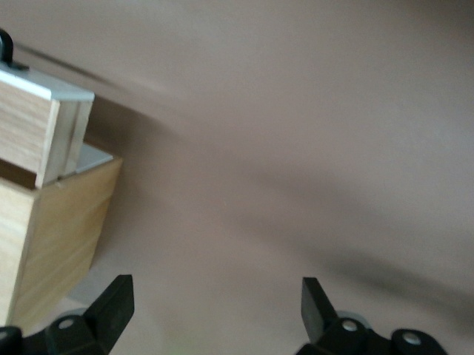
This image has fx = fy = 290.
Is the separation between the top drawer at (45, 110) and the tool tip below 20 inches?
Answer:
yes
